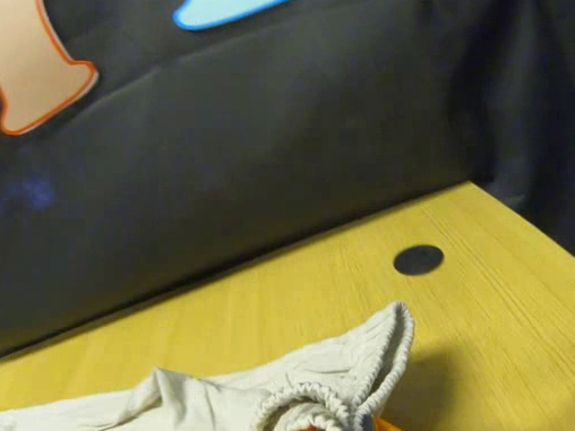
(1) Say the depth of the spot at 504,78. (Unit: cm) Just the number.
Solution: 41.5
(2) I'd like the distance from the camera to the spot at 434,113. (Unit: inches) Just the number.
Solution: 17.0
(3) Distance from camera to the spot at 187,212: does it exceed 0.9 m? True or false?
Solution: false
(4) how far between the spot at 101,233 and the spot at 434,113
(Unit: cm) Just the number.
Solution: 47.2
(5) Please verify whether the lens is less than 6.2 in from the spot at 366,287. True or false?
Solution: false
